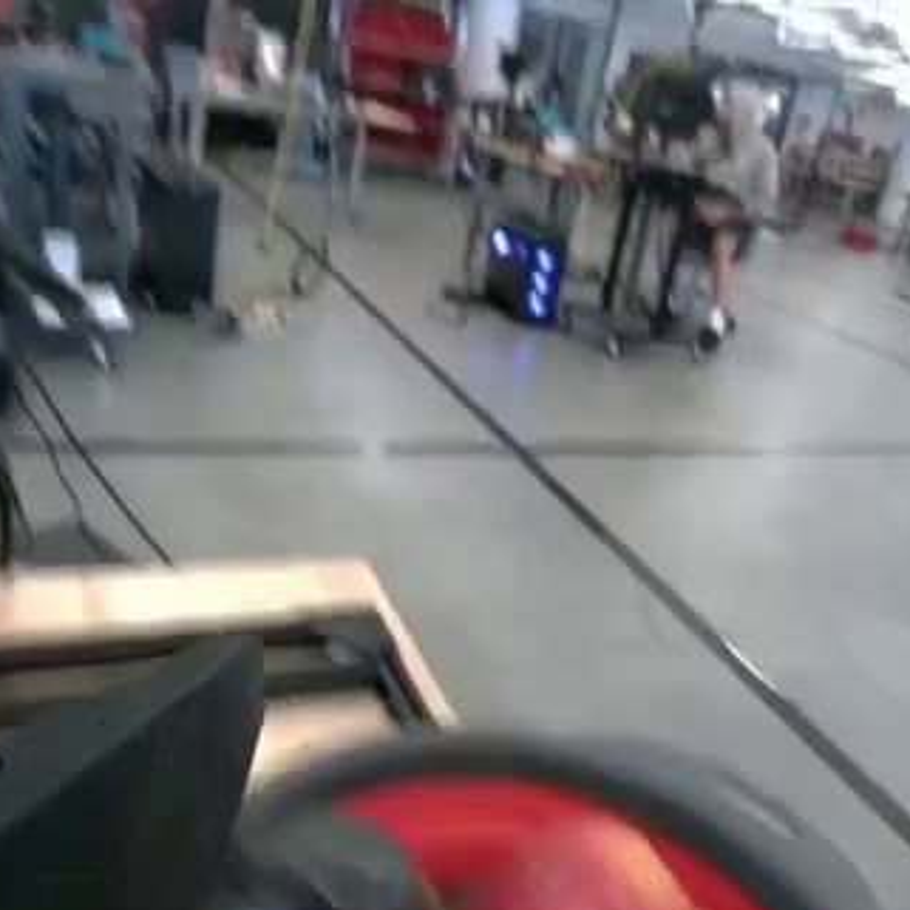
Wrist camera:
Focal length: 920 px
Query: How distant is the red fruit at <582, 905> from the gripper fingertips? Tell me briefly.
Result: Approximately 10.9 cm.
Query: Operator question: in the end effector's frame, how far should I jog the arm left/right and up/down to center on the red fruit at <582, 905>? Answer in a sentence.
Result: It's 0.3 cm right and 9.3 cm down in the gripper's frame.
